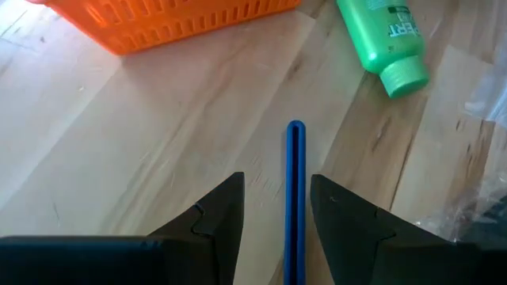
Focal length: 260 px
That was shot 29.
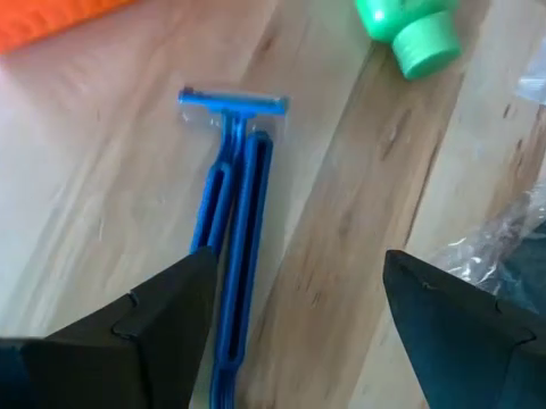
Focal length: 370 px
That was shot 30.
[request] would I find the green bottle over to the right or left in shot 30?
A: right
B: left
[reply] A
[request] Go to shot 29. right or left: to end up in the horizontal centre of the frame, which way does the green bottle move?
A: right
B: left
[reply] B
